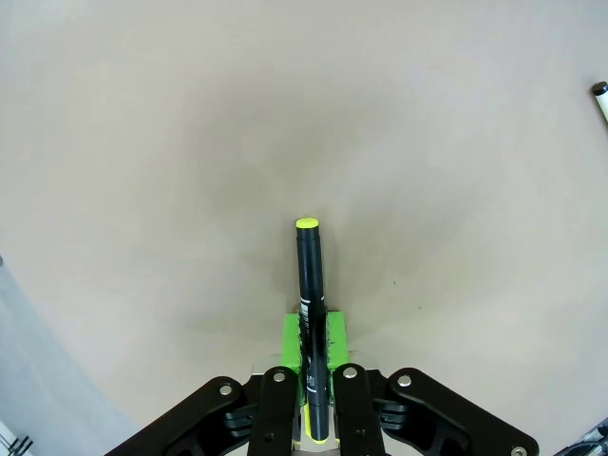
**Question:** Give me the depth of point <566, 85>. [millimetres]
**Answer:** 114 mm.

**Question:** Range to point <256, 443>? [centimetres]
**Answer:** 7.5 cm.

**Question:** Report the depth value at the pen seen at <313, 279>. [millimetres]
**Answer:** 139 mm.

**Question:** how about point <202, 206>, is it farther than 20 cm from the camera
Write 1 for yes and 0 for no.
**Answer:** 0

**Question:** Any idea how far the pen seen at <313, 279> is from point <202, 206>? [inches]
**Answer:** 2.3 in.

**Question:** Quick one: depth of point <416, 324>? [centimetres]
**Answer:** 15.5 cm.

